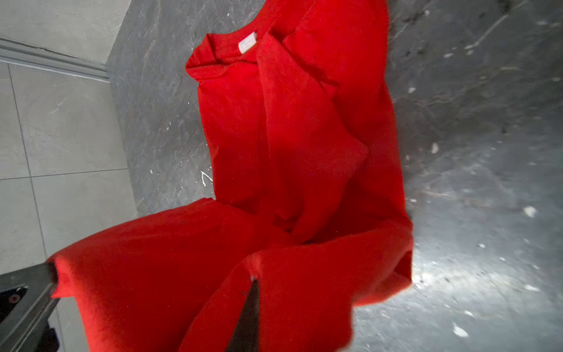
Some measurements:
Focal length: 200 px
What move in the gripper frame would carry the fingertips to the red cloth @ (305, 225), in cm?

Right: 3.7 cm, down: 4.1 cm and forward: 9.2 cm

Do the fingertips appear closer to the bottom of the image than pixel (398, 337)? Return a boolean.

False

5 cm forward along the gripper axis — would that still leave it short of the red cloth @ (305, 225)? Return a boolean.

True

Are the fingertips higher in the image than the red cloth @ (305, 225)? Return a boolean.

False

